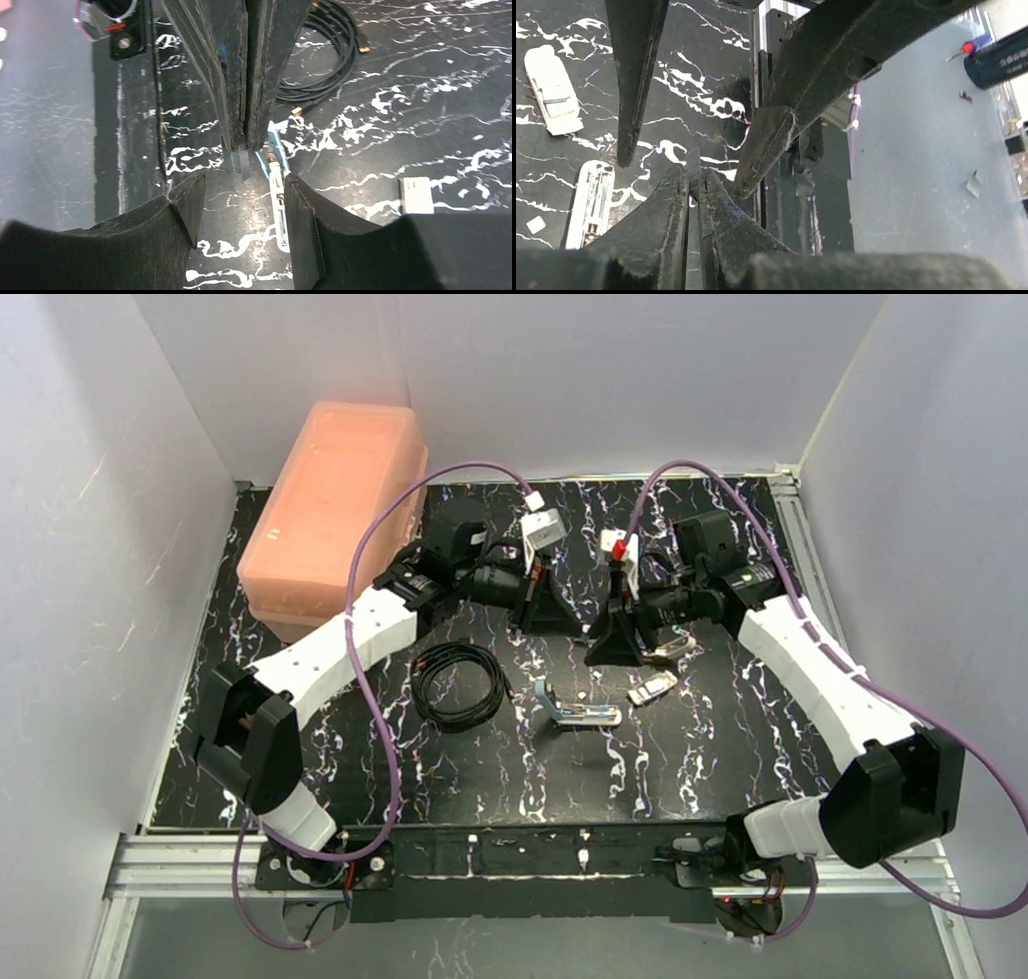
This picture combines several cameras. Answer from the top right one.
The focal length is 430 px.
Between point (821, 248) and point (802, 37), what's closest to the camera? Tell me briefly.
Closer: point (802, 37)
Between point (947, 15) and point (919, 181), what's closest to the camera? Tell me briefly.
Closer: point (947, 15)
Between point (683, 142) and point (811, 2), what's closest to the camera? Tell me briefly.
Closer: point (811, 2)
